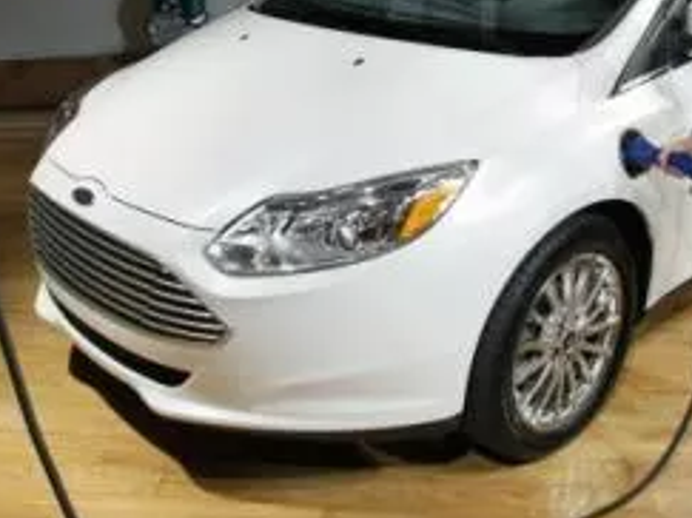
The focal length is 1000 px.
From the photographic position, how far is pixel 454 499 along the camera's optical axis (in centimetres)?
231

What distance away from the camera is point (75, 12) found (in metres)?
5.63

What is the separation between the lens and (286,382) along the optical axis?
2053 millimetres

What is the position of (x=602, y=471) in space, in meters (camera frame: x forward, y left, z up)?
(2.40, -0.59, -0.48)

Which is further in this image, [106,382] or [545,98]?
[106,382]

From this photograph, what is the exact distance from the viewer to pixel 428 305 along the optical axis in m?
2.02

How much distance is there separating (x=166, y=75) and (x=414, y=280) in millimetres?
962

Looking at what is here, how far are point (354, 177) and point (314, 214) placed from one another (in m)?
0.11

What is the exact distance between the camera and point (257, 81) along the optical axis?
7.84 feet

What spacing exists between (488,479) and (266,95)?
102cm

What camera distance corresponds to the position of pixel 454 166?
204cm

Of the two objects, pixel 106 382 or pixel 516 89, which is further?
pixel 106 382

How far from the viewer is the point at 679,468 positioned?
7.93 feet

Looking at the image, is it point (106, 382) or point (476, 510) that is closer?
point (476, 510)

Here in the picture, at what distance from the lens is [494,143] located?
209cm

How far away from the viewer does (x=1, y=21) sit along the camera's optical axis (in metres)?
5.65

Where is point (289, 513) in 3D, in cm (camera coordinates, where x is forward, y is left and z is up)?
(227, 13, -56)

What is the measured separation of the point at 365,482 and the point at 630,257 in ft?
2.71

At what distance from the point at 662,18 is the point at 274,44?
0.96 m

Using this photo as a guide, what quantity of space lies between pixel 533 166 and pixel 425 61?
1.41ft

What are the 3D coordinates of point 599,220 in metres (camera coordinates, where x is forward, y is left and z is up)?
(2.28, -0.57, 0.09)
